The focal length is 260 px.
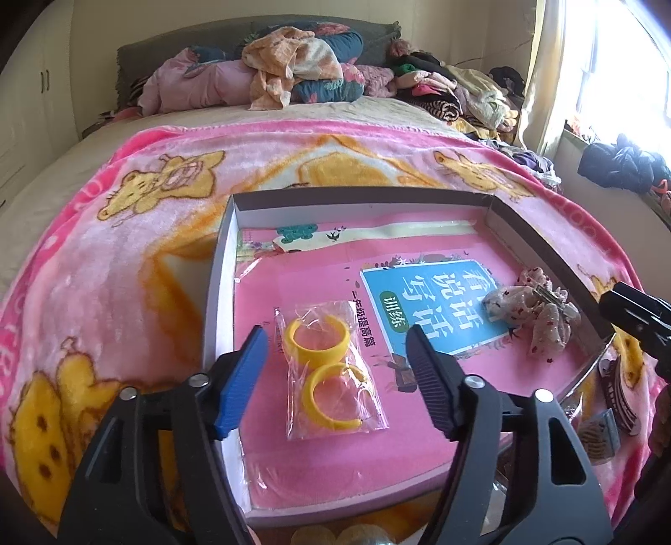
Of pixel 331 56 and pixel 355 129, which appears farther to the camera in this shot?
pixel 331 56

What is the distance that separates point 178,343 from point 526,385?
23.8cm

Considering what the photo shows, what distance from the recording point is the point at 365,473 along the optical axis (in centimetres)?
9.6

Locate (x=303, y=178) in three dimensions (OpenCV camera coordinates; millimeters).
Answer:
(-41, -115, 323)

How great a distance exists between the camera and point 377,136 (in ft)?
1.671

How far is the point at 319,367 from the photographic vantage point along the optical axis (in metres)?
0.125

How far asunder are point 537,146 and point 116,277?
2028mm

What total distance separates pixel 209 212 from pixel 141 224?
0.287 feet

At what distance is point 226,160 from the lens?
348mm

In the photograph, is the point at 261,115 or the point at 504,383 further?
the point at 261,115

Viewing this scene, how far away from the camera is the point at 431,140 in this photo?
1.833 ft

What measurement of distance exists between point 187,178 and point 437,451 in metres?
0.399

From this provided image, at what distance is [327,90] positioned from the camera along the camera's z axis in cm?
88.3

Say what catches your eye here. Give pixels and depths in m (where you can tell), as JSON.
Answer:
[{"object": "pink blanket", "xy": [126, 260], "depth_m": 0.185}, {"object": "shallow box", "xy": [218, 268], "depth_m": 0.147}, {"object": "bagged yellow rings", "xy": [331, 369]}]

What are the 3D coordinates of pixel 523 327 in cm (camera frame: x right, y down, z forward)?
(15.1, 4.8, 16.3)

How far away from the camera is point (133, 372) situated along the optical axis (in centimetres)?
11.8

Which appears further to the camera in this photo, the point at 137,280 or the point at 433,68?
the point at 433,68

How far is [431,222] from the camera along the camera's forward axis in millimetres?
264
